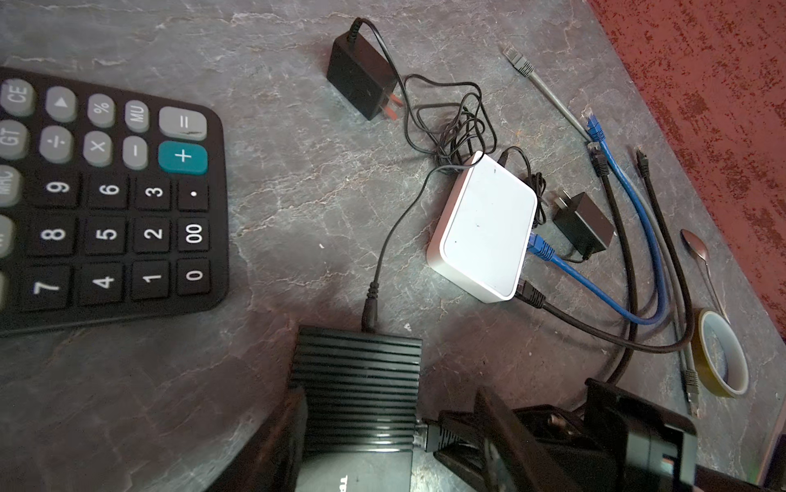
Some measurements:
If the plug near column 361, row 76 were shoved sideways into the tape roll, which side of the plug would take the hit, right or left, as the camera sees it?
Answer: Right.
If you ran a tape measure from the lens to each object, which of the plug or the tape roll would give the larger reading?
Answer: The tape roll.
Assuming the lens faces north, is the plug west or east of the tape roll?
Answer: West.
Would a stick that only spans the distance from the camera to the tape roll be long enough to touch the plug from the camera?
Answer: Yes.
